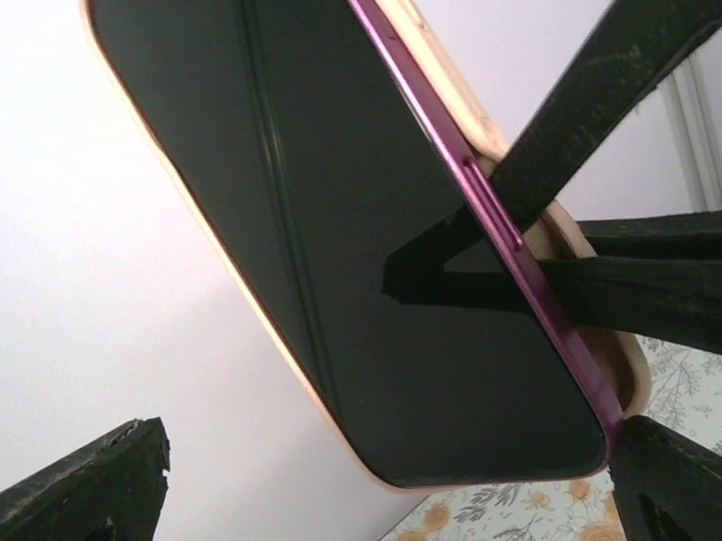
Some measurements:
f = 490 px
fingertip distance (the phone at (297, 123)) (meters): 0.066
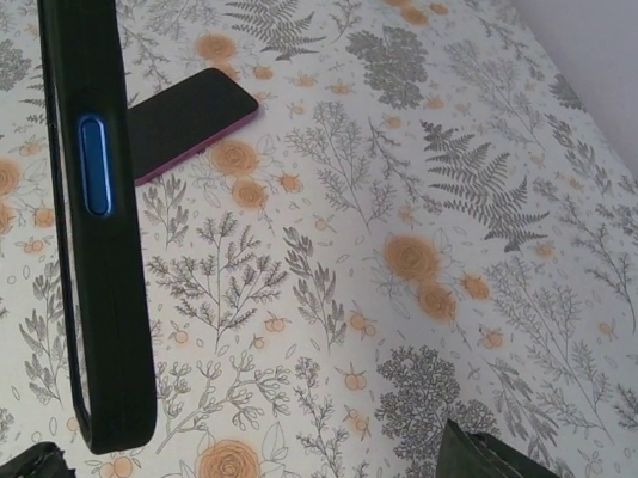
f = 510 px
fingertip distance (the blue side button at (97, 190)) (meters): 0.059
